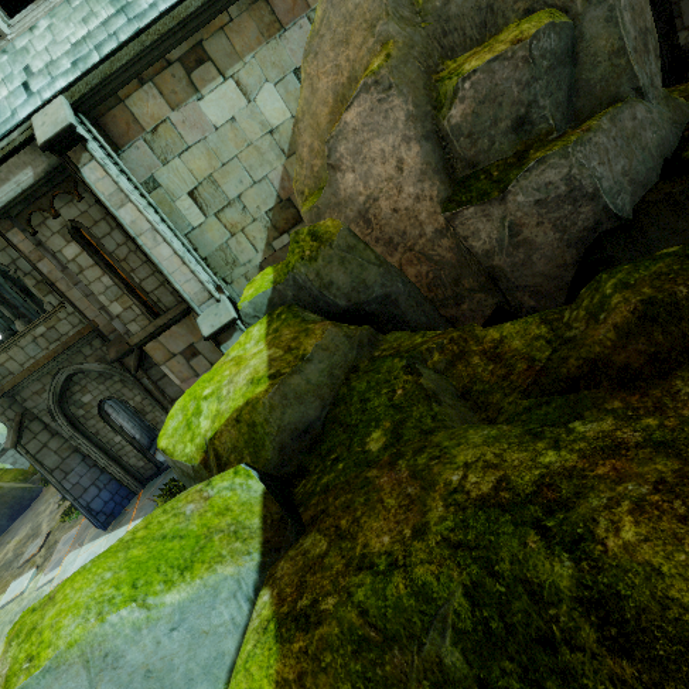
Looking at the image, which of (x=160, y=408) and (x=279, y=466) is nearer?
(x=279, y=466)

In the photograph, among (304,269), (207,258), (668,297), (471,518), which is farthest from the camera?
(207,258)

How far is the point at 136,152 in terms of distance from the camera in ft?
30.2

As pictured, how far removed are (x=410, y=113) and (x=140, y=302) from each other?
703cm

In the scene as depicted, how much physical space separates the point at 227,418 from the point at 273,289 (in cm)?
247

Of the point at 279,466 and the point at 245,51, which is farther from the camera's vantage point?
the point at 245,51

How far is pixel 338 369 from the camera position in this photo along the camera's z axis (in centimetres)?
505

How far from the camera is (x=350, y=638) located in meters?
2.10

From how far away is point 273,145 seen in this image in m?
9.59

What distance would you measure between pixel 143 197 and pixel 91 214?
1.20m

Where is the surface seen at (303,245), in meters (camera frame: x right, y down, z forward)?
(-0.58, -1.39, 6.50)

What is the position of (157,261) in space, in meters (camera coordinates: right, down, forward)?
(-3.74, -1.66, 9.27)

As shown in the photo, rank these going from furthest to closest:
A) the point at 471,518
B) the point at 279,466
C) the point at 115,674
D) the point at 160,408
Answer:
the point at 160,408 → the point at 279,466 → the point at 115,674 → the point at 471,518

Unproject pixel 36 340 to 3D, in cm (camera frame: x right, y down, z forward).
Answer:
(-816, -9, 1222)

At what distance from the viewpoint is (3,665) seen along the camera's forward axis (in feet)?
9.58

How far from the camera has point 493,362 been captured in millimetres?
4194

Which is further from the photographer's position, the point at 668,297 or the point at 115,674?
the point at 668,297

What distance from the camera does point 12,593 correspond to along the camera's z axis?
1413 cm

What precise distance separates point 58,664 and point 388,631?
2.15 metres

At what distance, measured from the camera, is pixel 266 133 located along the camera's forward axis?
9.49 m

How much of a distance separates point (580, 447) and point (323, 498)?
6.50 ft

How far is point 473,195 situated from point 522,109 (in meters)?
1.24

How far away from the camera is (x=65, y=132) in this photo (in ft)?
26.1
